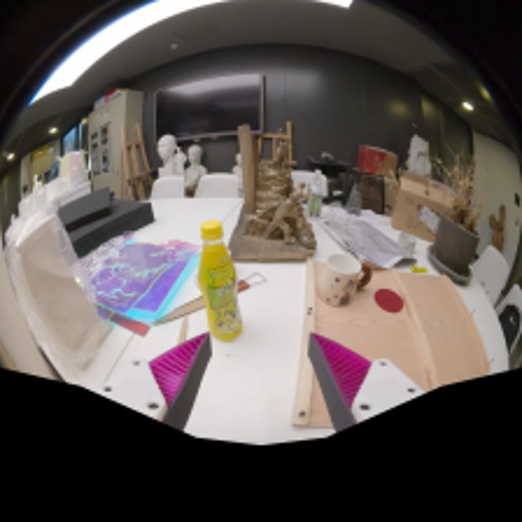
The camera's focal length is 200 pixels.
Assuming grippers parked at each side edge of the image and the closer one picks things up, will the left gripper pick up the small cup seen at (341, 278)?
no
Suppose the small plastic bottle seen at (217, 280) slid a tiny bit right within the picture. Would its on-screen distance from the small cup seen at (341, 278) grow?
no
